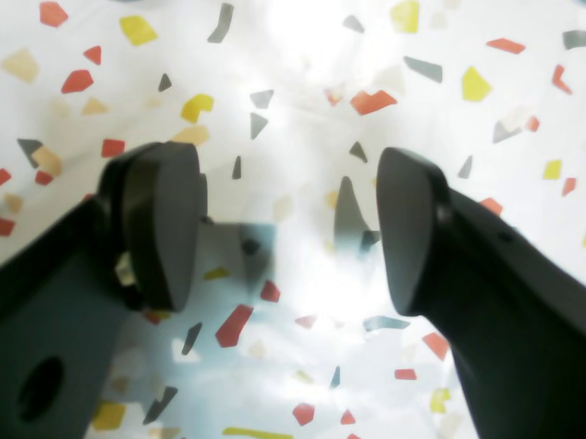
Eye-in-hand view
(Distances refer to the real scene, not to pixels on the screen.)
- How long would a straight line from pixel (38, 158) to pixel (172, 83) be? Roughly is fine.
- Close to 0.06 m.
- Find the distance between pixel (319, 173) and the camera. Roughly is fine.
- It's roughly 0.15 m from the lens.
- How far from the camera would you say pixel (24, 116) is? Roughly is fine.
- Roughly 0.14 m from the viewpoint.
- Tell which is farther away: pixel (465, 434) or pixel (57, 285).
- Pixel (465, 434) is further.
- Estimate depth: pixel (172, 83). Roughly is fine.
- Roughly 0.14 m.
